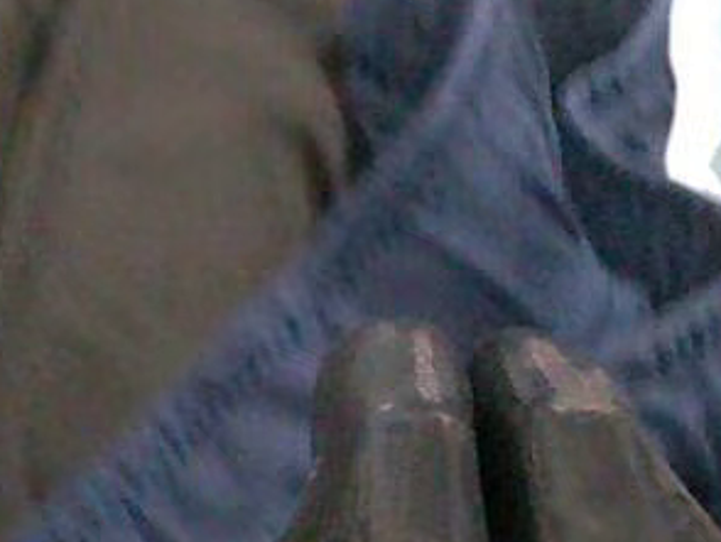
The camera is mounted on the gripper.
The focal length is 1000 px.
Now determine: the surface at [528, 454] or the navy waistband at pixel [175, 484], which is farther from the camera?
the navy waistband at pixel [175, 484]
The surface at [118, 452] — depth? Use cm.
10.1 cm
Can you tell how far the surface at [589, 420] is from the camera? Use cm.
6.9 cm
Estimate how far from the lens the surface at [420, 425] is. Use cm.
6.5 cm
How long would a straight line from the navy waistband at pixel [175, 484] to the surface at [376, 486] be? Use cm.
4.8 cm
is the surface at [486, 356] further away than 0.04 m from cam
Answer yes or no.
yes
